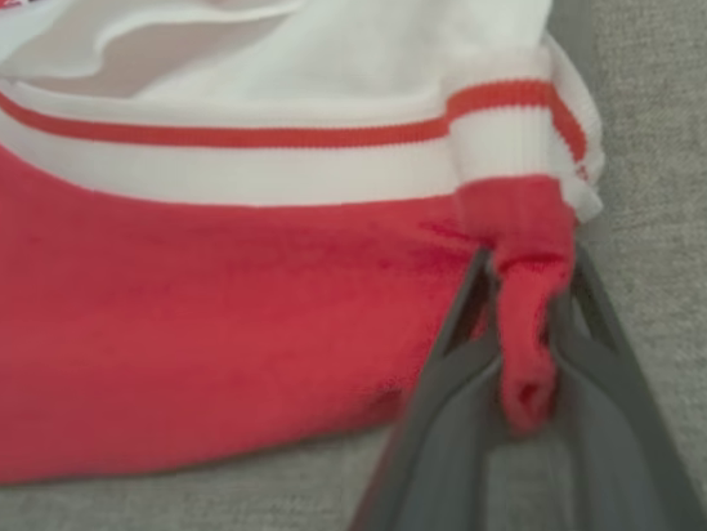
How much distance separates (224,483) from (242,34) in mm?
84

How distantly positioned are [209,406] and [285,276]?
0.079 feet

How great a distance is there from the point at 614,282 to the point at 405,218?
0.036 m

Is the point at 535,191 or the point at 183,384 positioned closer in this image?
the point at 535,191

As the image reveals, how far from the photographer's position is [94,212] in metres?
0.133

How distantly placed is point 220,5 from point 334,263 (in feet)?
0.210

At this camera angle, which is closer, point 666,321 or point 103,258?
point 666,321

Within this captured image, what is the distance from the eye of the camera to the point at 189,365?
118 millimetres

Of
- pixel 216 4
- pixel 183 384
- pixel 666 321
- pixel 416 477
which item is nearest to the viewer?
pixel 416 477

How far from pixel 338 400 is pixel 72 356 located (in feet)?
0.176

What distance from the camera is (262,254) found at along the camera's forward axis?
0.391 feet

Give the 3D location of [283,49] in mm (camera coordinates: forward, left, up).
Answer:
(119, 12, 39)

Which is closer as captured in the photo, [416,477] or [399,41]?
[416,477]

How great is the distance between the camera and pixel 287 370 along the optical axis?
11.0 cm

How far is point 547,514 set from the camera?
0.090 metres

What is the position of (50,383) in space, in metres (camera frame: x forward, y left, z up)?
(0.129, 0.052, -0.020)

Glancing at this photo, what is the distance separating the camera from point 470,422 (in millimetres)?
72

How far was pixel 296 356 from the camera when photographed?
110 mm

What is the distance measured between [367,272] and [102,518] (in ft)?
0.201

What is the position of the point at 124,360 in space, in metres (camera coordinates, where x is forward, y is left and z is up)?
(0.125, 0.039, -0.016)

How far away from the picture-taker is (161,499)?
4.70 inches

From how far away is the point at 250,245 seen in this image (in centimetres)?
12.0

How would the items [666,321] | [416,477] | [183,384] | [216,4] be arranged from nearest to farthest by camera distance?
[416,477]
[666,321]
[183,384]
[216,4]
